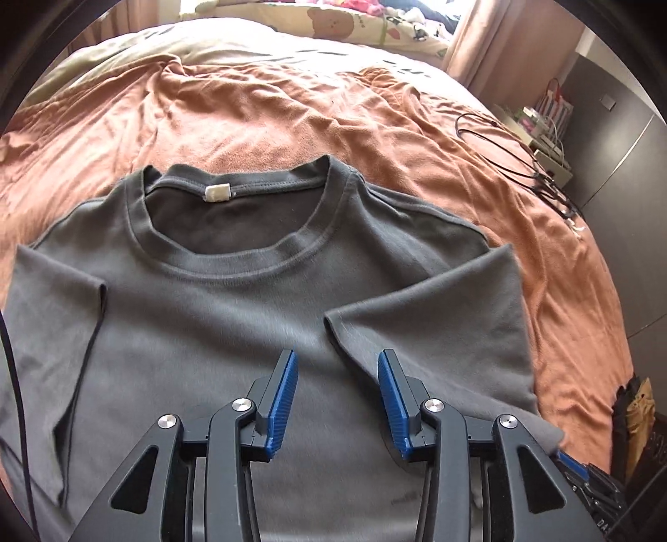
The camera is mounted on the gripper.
Relative to the camera, is pixel 186,262 farther off than pixel 199,424? (yes/no)
Answer:
yes
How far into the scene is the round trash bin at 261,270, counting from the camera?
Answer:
round trash bin not visible
